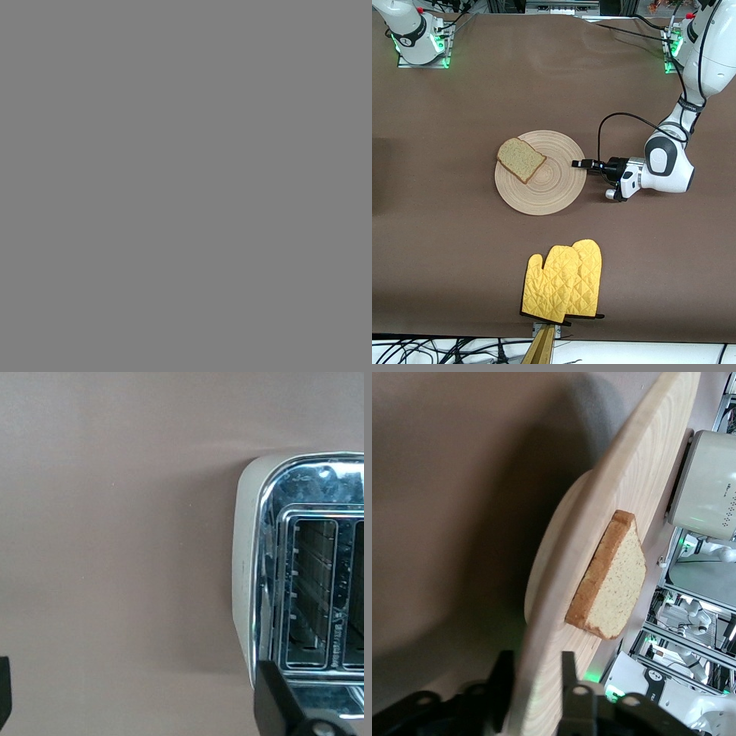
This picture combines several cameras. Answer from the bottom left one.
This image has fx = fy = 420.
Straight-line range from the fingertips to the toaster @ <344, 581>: 26.3 cm.
